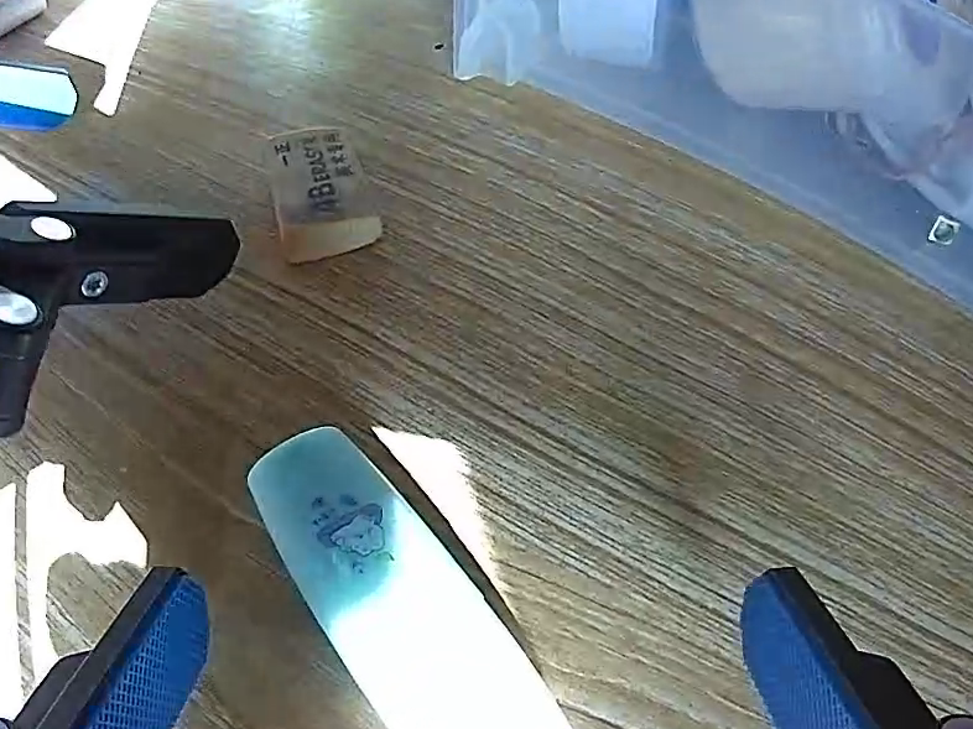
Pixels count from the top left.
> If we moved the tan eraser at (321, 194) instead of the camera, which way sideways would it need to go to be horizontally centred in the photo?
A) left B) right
B
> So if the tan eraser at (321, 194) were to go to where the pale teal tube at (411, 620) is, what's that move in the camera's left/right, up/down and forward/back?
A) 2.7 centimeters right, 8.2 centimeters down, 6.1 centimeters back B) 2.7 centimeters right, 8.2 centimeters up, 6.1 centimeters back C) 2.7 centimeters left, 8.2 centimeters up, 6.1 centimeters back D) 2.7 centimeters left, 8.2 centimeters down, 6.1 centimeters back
A
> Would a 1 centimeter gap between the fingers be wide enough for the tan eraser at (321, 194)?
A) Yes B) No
B
